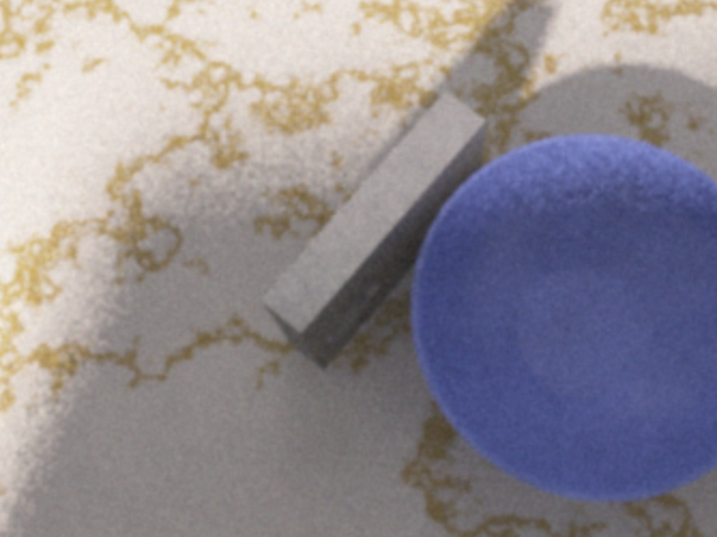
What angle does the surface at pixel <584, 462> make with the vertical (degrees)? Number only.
46

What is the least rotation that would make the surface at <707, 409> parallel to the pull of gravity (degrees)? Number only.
44

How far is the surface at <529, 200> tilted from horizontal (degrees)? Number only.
45

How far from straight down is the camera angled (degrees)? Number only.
16

